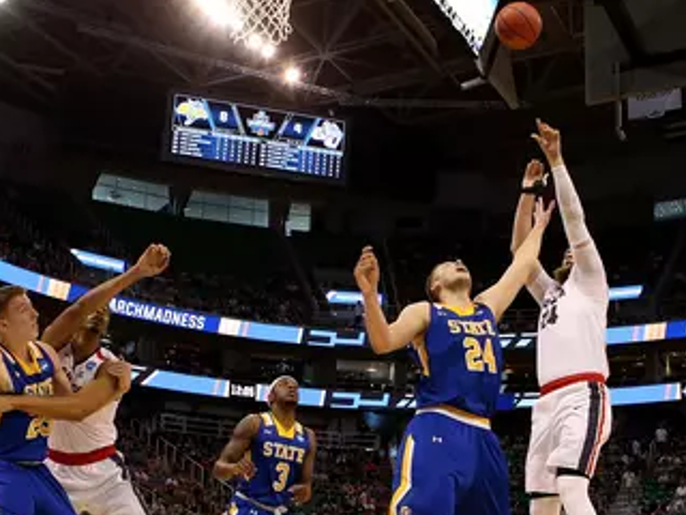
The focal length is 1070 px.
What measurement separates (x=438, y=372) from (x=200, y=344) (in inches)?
1208

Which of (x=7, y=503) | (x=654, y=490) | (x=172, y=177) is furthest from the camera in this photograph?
(x=172, y=177)

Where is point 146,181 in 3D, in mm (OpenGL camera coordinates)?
(-6373, 2471, -35507)

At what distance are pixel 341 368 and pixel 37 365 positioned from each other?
30726 millimetres

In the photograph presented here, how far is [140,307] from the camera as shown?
3205 cm

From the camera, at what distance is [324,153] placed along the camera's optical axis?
108 feet

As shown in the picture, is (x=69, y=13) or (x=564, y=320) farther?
(x=69, y=13)

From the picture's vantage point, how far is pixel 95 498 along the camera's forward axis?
6185 millimetres

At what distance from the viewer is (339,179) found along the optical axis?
109 feet

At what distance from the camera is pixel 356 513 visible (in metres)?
30.5

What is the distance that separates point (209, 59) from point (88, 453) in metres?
22.3

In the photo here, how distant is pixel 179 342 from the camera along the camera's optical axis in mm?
35029

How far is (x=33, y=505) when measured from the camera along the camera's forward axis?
547 centimetres

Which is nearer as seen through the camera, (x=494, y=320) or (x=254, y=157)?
(x=494, y=320)

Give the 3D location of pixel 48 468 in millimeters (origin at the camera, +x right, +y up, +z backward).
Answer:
(-1574, -1135, -5809)

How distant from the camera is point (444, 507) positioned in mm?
4713

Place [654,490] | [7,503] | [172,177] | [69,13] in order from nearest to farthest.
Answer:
[7,503] < [69,13] < [654,490] < [172,177]

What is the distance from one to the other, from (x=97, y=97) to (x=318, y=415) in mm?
12398

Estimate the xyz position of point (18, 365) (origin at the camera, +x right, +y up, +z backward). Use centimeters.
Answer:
(-165, -56, -556)

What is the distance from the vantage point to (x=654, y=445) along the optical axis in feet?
106

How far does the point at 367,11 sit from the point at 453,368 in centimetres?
2174

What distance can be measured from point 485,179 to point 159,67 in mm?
11797
